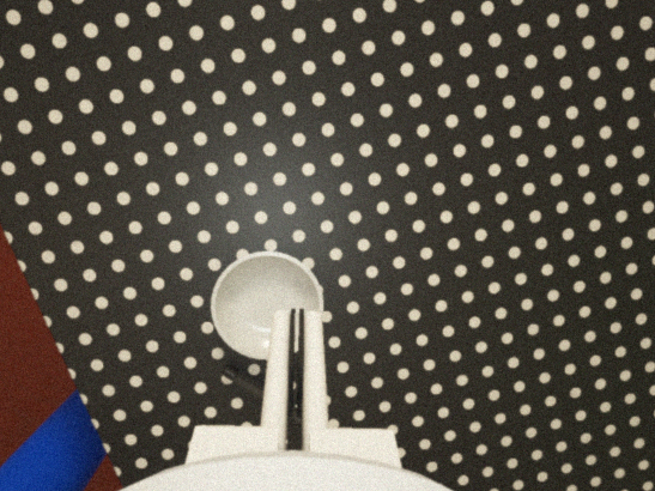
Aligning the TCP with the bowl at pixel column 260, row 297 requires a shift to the left.
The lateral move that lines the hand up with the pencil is 40mm left.
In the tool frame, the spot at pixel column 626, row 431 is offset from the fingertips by 288mm right, 237mm down and 146mm forward.
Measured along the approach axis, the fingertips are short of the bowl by 166mm.
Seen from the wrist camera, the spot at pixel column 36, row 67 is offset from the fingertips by 185mm left.
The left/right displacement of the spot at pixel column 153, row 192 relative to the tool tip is 109mm left.
